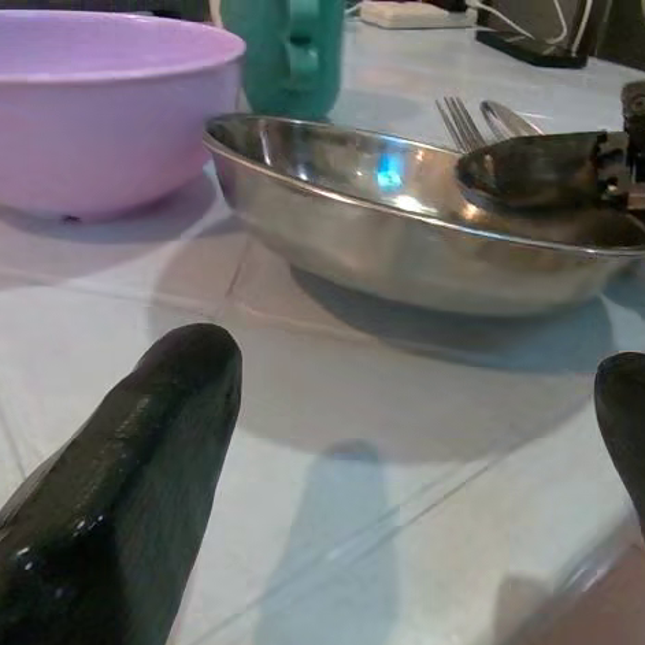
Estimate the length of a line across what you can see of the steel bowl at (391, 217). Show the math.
Actual size ≈ 12.1 cm
Edge pixels: (216, 171), (611, 275)
Size in pixels = sqrt((611 - 216)^2 + (275 - 171)^2) = 408 px
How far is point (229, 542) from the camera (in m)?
0.126
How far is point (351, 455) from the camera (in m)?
0.151
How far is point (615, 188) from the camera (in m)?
0.202
